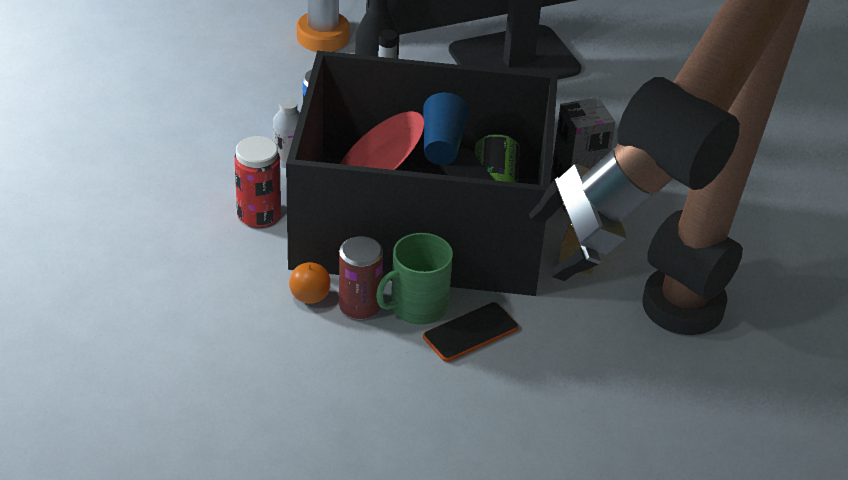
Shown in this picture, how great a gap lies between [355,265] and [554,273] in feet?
1.513

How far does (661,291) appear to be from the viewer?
239.0 centimetres

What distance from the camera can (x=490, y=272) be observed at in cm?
239.5

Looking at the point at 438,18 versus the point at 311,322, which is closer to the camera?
the point at 311,322

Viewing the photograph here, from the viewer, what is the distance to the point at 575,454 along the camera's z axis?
7.151 feet

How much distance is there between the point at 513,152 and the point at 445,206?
0.663ft

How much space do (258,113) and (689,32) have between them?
883mm

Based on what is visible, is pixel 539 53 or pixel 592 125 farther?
pixel 539 53

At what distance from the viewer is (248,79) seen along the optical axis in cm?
281.4

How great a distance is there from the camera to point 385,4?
8.427ft

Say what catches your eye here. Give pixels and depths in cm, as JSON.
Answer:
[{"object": "jar", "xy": [258, 181], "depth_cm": 243.7}, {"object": "can", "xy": [360, 277], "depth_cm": 229.6}]

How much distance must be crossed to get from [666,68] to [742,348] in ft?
2.431

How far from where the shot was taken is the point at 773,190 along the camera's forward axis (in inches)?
104.13

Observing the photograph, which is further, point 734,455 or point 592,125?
point 592,125

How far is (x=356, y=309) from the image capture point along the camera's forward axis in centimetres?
234.2

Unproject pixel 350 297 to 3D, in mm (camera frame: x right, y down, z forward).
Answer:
(-113, 88, 2329)

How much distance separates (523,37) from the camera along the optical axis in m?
2.829

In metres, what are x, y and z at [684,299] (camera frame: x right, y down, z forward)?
(0.404, 0.092, 2.353)
